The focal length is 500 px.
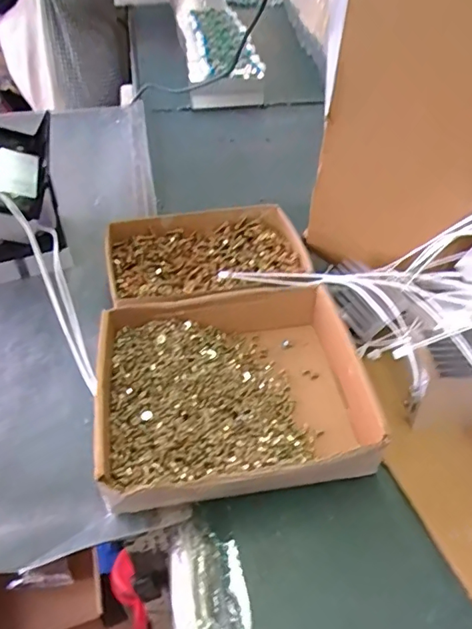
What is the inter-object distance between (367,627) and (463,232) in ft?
1.107

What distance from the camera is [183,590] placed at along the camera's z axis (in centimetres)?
34.1

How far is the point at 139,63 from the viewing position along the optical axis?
1.088m

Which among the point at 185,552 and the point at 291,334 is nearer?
the point at 185,552

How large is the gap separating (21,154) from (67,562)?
1.844 feet

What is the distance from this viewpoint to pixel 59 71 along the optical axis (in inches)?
44.63

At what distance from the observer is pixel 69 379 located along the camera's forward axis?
18.13 inches

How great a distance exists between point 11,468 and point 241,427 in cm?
19.2

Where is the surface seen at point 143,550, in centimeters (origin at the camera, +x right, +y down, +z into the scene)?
(-7.9, 20.3, 42.8)

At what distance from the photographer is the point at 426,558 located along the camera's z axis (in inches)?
14.08

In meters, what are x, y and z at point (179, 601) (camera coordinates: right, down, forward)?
(-0.038, 0.195, 0.337)

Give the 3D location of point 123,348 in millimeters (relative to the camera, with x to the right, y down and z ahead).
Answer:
(-103, 31, 455)

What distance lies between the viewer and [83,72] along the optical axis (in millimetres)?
1208

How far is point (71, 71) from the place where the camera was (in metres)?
1.163

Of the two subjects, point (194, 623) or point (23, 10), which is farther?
point (23, 10)

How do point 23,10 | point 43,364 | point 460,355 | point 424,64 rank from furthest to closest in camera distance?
point 23,10
point 43,364
point 424,64
point 460,355

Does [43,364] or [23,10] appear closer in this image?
[43,364]

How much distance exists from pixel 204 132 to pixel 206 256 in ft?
1.146

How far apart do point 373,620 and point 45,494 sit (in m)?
0.255

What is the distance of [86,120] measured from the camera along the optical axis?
0.901 meters

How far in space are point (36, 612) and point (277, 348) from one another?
0.542 m

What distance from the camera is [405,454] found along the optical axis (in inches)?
16.22

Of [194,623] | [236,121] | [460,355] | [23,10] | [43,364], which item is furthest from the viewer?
[23,10]
